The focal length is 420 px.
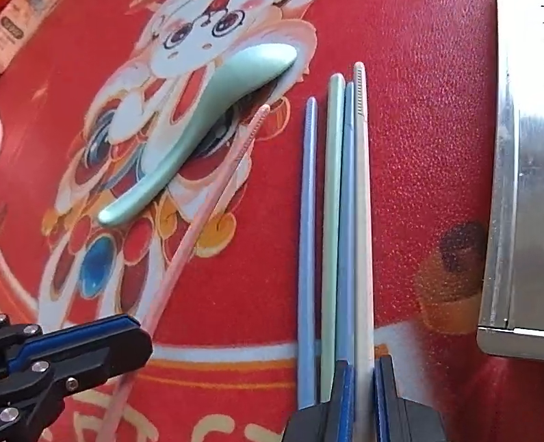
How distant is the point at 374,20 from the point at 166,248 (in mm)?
172

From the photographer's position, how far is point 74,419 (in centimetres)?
20.7

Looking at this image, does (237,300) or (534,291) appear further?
(237,300)

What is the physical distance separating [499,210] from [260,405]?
0.379 ft

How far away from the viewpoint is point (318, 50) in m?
0.231

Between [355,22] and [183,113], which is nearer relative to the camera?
[355,22]

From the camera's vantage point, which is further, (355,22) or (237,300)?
(355,22)

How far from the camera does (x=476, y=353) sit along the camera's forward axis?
0.415 ft

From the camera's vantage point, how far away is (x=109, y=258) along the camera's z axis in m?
0.240

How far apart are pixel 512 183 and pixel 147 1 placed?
1.407 ft

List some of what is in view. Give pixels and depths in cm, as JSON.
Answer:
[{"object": "steel utensil tray", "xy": [513, 161], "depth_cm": 10.8}, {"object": "beige chopstick", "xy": [361, 202], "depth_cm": 16.1}]

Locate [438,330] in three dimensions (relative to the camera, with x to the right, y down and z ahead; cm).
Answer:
(5.8, 3.8, 13.7)

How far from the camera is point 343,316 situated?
15.2cm

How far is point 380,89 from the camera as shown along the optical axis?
0.196m

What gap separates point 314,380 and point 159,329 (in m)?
0.088

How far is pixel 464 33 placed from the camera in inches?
7.45

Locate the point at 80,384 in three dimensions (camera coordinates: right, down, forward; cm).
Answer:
(-7.4, 5.6, 13.7)

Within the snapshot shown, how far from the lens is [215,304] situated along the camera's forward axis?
0.188 metres
